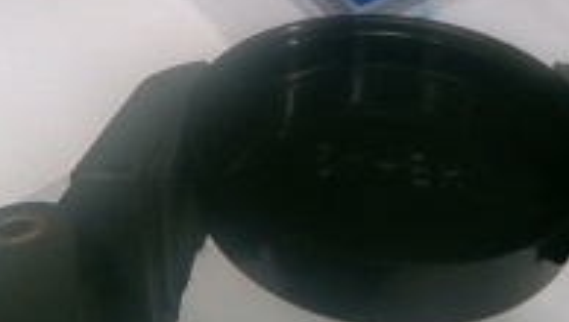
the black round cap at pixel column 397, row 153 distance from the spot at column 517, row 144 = 2.1 cm.
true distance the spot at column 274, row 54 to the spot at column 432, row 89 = 3.2 cm.
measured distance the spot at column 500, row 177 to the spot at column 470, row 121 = 1.9 cm.
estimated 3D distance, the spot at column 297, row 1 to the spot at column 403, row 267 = 17.0 cm.
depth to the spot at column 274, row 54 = 11.9 cm.
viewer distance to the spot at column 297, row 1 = 22.9 cm.
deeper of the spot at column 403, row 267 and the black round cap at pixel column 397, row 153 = The black round cap at pixel column 397, row 153.
